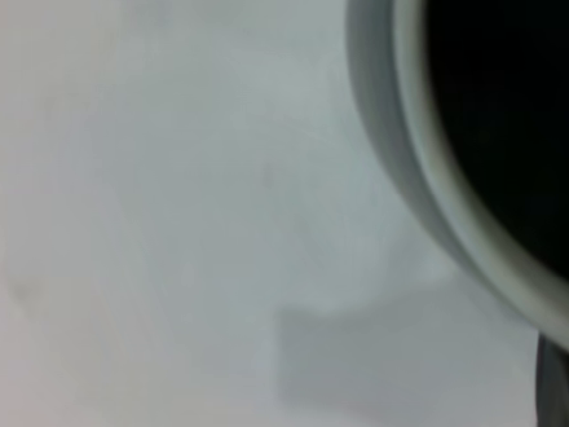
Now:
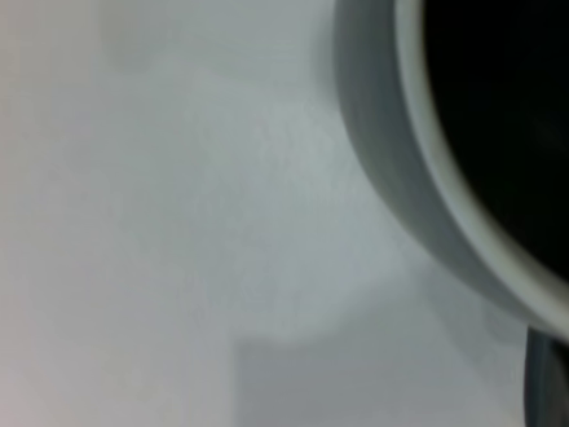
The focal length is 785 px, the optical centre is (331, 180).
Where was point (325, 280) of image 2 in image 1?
out of view
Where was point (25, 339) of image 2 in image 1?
out of view
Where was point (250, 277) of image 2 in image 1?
out of view
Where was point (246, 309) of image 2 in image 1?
out of view
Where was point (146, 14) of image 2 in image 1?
out of view
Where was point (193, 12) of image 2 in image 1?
out of view
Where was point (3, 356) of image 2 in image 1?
out of view
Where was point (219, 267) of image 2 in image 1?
out of view
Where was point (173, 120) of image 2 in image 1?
out of view
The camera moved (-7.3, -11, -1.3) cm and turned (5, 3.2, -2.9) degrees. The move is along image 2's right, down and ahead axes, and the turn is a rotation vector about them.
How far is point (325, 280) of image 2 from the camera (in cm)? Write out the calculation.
In image 1: out of view, so can't triangulate
Depth: about 18.7 cm
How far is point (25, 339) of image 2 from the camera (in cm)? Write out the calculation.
In image 1: out of view, so can't triangulate
Depth: about 18.6 cm
